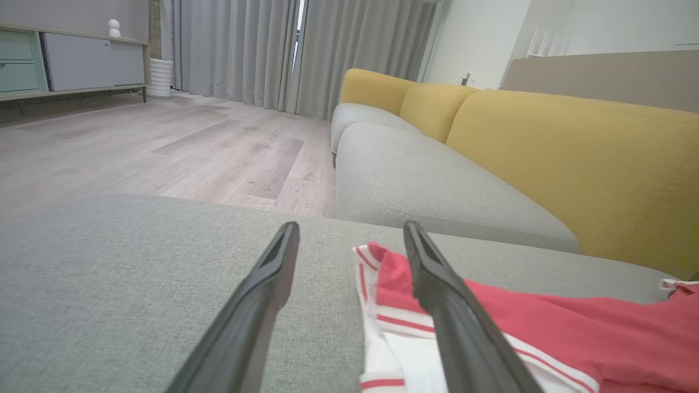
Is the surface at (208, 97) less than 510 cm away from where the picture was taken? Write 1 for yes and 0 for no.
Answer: 1
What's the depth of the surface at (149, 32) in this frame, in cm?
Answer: 241.1
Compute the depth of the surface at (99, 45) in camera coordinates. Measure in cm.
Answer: 168.6
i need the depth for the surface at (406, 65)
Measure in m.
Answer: 3.289
